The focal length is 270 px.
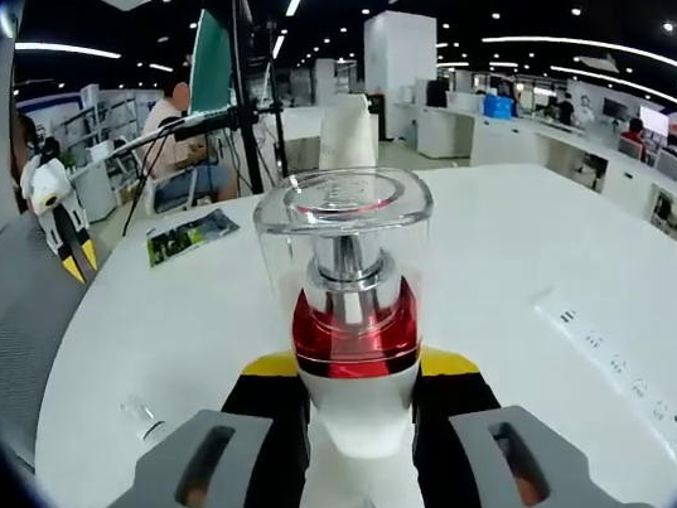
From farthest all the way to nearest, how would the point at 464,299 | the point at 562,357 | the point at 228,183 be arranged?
the point at 228,183 → the point at 464,299 → the point at 562,357

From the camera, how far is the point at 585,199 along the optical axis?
43.2 cm

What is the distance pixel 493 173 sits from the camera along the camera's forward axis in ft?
1.913

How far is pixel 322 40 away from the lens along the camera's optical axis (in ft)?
14.099

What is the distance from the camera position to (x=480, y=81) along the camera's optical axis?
4.009 metres

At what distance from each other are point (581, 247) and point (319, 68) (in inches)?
226.05

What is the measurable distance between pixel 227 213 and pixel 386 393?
461 millimetres

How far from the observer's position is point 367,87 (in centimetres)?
420.1

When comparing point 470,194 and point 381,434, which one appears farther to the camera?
point 470,194

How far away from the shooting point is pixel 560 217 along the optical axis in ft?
1.207

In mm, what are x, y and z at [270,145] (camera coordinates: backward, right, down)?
(-1698, -482, -739)

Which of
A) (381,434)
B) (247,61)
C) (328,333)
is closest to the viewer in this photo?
(328,333)

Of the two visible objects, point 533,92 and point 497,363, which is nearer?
point 497,363

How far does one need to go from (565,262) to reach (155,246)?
62.7 centimetres

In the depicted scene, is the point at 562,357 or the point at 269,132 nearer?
the point at 562,357

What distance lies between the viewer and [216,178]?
1491 mm

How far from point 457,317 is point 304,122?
2054 millimetres

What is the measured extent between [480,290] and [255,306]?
23.5cm

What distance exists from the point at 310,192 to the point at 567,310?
293mm

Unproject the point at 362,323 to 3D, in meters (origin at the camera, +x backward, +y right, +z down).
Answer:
(-0.071, 0.006, 0.019)

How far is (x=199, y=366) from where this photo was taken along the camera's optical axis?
7.81 inches

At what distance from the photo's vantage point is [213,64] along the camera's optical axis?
1.609 ft

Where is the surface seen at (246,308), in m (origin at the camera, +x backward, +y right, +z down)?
(-0.260, -0.095, 0.056)
